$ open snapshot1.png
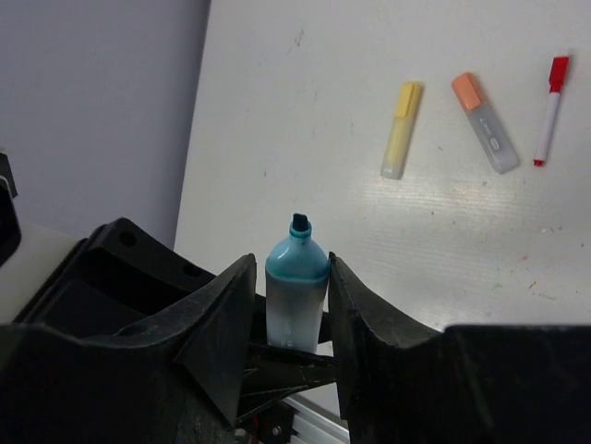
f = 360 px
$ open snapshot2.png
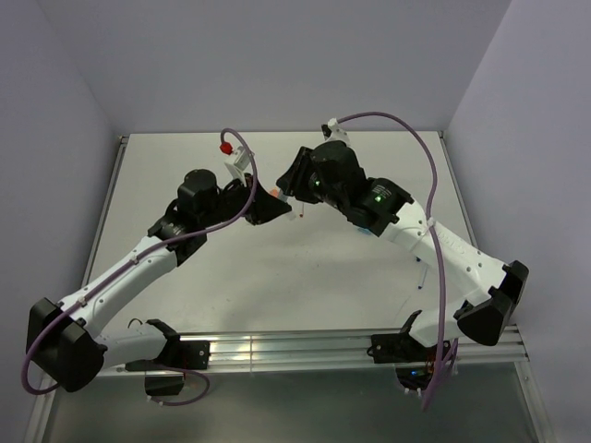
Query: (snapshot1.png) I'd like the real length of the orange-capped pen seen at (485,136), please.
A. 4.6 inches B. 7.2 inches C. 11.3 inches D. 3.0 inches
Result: A
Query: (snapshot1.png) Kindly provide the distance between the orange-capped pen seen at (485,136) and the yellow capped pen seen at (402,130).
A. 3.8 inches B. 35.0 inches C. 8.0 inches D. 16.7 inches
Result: A
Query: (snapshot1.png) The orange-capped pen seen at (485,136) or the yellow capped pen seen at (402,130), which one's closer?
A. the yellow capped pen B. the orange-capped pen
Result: B
